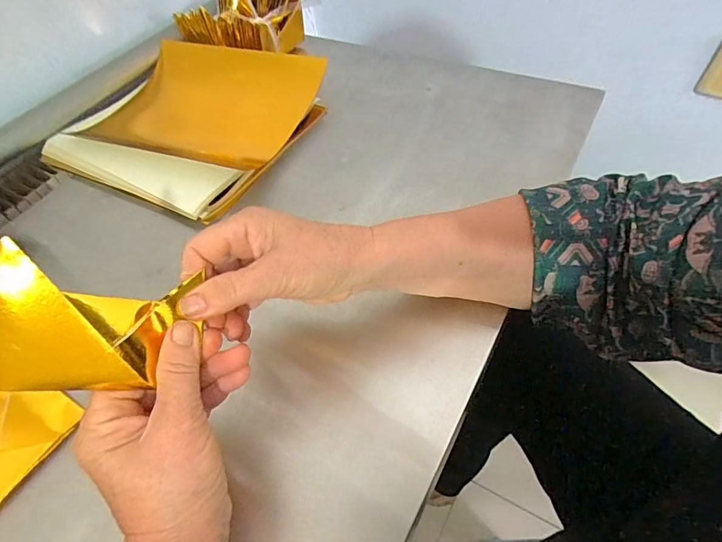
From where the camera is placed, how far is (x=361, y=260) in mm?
284

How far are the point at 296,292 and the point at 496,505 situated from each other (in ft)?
2.822

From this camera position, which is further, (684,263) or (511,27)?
(511,27)

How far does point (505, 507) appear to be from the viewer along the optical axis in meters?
0.910

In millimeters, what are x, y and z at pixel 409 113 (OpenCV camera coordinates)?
(57, -185, 519)

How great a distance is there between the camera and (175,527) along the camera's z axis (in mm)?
209

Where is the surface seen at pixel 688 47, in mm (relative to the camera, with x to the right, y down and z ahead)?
(490, -335, 661)

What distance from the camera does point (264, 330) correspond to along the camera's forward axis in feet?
1.210

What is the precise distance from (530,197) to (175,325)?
0.258m

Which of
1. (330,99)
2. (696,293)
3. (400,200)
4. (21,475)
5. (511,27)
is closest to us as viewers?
(696,293)

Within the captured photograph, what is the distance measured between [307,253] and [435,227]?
0.301 feet

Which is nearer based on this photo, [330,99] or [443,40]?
[330,99]

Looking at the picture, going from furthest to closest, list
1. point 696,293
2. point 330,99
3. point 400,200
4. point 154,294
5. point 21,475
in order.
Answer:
point 330,99 → point 400,200 → point 154,294 → point 21,475 → point 696,293

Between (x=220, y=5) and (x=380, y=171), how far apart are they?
394mm

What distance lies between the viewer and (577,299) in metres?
0.325

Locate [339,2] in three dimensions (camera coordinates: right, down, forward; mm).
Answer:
(-44, -544, 893)

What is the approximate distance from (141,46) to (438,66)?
0.401 meters

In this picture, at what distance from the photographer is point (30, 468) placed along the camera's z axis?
30.3cm

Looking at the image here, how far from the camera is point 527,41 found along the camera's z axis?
2.469 feet

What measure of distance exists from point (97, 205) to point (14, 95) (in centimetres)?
17.5

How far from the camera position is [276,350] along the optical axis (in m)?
0.383

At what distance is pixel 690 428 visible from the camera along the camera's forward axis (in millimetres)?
467

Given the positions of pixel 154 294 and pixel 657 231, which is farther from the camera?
pixel 154 294
